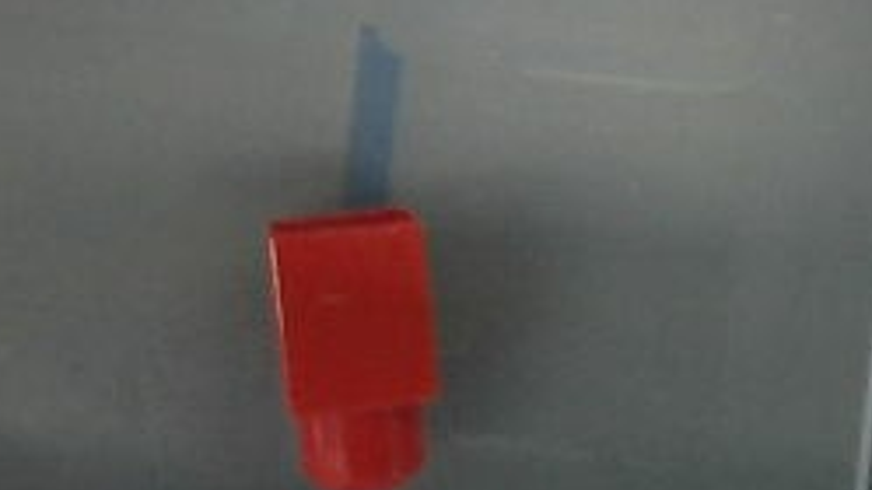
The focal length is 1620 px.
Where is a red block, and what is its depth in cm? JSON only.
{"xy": [351, 292], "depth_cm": 32.8}
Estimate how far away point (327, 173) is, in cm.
36.0
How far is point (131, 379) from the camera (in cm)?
35.4
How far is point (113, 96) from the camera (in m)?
0.35
